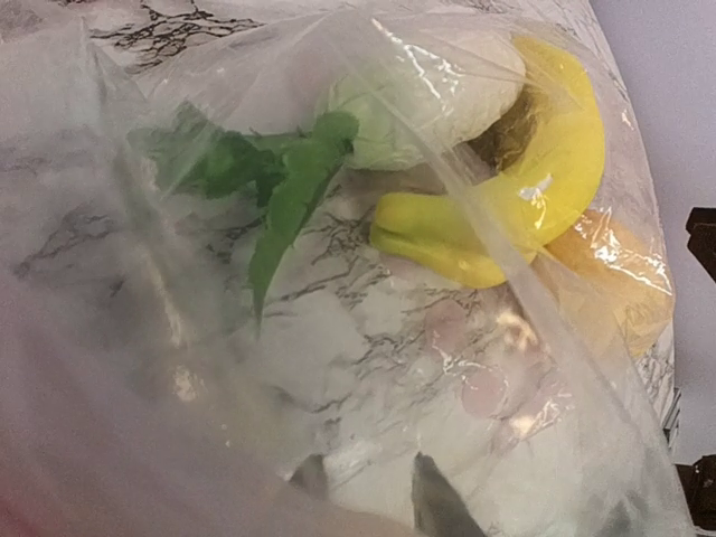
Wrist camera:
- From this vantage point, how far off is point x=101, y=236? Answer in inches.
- approx. 3.6 inches
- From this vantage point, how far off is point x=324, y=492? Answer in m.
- approx. 0.123 meters
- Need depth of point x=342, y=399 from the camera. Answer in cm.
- approx. 13.1 centimeters
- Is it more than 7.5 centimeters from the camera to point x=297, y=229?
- yes
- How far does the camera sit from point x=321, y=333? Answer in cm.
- approx. 12.9 centimeters
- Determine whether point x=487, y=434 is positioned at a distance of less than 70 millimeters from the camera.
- no
